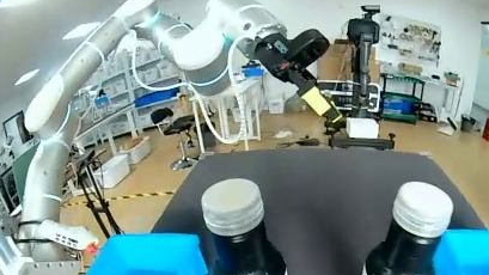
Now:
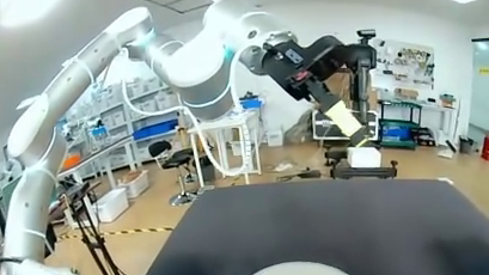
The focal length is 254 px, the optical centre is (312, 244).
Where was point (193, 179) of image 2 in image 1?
[193, 145]
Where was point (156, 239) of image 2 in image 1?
[157, 203]
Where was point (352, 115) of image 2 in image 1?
[325, 98]
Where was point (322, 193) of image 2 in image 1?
[312, 161]
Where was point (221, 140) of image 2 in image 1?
[223, 107]
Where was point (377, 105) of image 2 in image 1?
[379, 78]
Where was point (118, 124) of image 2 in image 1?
[120, 93]
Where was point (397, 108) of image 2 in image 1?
[400, 82]
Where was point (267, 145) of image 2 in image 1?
[268, 112]
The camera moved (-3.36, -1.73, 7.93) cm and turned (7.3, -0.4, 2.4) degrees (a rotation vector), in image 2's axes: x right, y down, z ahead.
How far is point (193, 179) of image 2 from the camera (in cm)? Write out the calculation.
Same point in image 1: (193, 145)
Lens distortion: too large to triangulate
Depth by eye ≈ 266.6 cm
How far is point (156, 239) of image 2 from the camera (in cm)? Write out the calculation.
Same point in image 1: (157, 203)
Lens distortion: too large to triangulate
Depth by eye ≈ 175.5 cm
